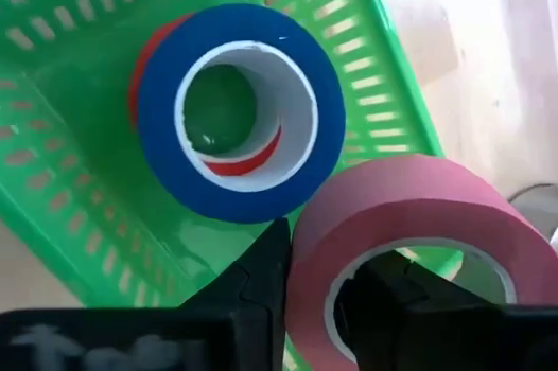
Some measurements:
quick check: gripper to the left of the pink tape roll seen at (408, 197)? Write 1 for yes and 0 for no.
1
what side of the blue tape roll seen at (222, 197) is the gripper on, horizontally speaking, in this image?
Right
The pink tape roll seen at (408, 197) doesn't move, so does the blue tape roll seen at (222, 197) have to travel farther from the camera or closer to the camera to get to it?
Closer
